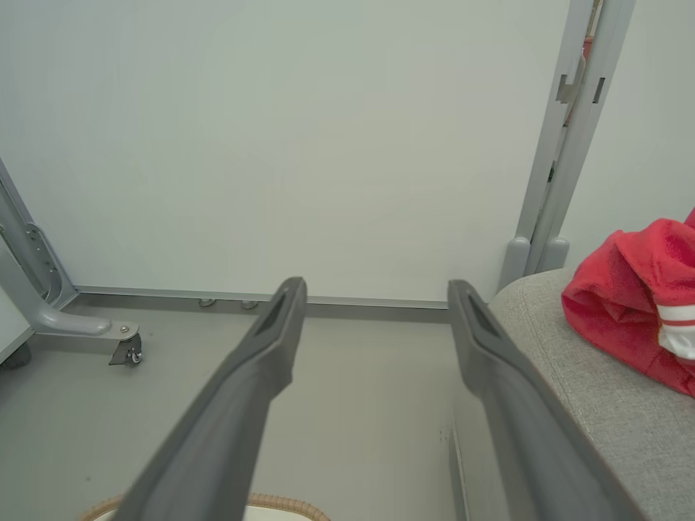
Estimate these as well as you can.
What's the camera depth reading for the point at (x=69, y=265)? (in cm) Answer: 85.7 centimeters
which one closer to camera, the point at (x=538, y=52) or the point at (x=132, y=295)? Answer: the point at (x=538, y=52)
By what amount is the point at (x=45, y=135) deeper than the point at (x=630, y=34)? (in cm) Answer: 18.8 centimeters
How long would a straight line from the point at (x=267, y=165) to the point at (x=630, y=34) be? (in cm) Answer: 59.4 centimeters
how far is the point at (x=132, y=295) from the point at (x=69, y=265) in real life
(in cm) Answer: 16.0 centimeters
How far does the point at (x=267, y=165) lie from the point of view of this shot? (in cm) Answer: 67.6 centimeters
